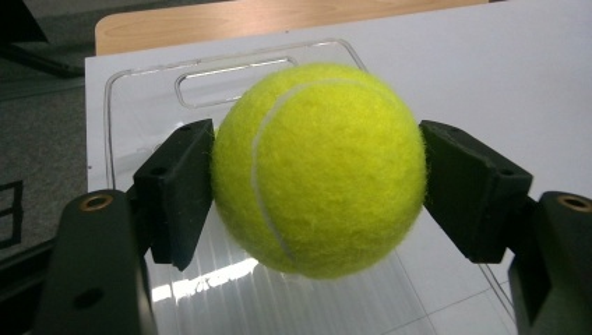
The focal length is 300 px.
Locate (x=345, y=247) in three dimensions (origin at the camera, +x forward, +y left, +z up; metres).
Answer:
(0.085, -0.014, -0.023)

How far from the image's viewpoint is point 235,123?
9.2 cm

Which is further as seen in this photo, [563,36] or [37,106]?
[37,106]

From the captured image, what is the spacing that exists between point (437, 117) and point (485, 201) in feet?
0.760

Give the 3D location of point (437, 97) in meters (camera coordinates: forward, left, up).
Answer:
(0.301, -0.141, 0.070)

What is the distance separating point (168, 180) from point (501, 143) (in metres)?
0.303

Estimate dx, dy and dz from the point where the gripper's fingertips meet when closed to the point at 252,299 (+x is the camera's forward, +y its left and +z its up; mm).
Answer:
(81, 32, -87)

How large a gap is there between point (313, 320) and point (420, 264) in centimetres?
8.6

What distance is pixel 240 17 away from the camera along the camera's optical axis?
37.4cm

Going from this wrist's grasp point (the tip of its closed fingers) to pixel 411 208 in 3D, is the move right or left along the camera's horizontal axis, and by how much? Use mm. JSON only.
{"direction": "right", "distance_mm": 30}

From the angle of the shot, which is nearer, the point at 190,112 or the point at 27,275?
the point at 27,275

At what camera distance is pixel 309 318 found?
186mm

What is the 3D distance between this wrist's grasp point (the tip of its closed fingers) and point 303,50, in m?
0.241

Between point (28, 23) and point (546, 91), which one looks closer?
point (546, 91)

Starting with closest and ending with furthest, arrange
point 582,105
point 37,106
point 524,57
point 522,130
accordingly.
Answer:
1. point 522,130
2. point 582,105
3. point 524,57
4. point 37,106

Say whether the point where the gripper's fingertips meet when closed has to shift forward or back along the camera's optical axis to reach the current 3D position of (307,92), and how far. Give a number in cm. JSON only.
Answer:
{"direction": "back", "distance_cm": 2.2}

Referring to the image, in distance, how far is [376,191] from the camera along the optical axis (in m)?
0.082

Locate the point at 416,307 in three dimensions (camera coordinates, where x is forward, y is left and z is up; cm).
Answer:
(19.8, -7.9, -9.2)

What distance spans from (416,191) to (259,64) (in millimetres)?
245

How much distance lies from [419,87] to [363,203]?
0.264 meters

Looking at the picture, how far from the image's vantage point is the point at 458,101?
30.1 centimetres

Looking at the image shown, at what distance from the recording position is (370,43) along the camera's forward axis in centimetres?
33.3

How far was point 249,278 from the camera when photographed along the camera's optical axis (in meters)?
0.195

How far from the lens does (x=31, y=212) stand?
857 mm

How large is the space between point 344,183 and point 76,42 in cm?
157.6

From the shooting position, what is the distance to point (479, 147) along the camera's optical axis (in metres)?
0.088

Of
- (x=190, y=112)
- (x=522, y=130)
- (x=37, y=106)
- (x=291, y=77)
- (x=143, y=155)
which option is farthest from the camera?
(x=37, y=106)
